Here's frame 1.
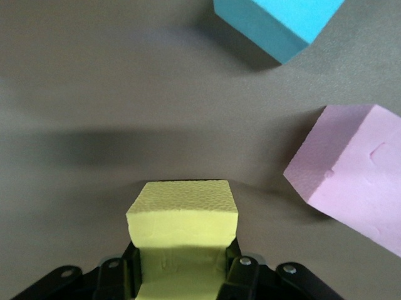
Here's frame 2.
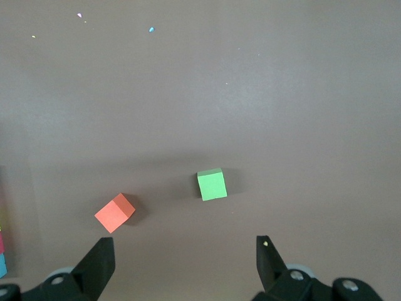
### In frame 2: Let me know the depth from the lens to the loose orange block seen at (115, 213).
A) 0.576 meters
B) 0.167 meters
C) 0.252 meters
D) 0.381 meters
A

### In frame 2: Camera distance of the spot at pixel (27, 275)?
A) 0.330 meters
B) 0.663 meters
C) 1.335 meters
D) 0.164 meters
B

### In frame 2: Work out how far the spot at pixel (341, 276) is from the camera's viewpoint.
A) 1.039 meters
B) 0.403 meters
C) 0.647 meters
C

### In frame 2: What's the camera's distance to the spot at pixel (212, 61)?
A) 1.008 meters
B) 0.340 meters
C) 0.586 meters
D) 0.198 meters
C

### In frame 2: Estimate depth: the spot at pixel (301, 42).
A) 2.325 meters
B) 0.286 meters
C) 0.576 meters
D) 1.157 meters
C

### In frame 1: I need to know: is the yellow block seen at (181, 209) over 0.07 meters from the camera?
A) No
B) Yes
B

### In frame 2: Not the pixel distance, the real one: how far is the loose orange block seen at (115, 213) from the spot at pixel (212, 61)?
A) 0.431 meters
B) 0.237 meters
A

